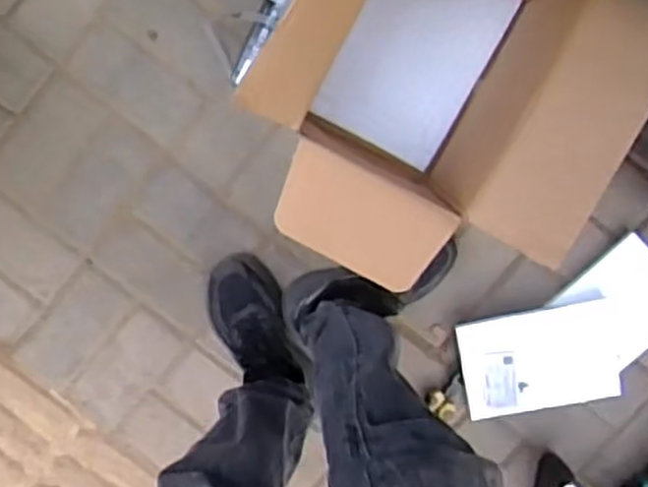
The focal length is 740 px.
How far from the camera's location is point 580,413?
113.3 cm

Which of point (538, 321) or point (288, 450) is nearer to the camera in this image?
point (288, 450)

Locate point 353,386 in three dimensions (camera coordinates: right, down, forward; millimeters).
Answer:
(29, 146, 790)

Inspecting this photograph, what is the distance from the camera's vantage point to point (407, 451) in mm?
665

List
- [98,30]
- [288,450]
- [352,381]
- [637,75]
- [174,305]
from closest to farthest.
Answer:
[637,75]
[352,381]
[288,450]
[98,30]
[174,305]

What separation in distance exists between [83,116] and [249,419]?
1.590 ft

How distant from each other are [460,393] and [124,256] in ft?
1.729

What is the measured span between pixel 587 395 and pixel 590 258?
0.202m

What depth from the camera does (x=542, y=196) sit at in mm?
638

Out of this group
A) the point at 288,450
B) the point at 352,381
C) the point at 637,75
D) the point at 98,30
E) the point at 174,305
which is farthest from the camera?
the point at 174,305

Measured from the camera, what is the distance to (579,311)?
107.3 cm

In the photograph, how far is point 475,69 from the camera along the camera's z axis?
0.812 meters

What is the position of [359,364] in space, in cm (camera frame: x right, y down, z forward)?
(3.7, 13.1, 83.2)

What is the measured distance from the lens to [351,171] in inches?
25.40

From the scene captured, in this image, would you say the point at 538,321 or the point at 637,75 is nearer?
the point at 637,75

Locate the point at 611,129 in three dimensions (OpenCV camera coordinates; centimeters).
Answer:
(23.0, -9.3, 61.0)

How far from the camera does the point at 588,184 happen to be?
0.623 meters

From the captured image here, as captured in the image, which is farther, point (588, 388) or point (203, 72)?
point (588, 388)

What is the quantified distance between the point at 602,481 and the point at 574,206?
0.678m

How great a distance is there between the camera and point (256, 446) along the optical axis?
2.719 feet

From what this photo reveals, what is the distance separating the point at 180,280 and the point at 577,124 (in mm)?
640

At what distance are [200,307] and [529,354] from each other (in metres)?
0.471

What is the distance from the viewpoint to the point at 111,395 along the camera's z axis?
3.677 ft
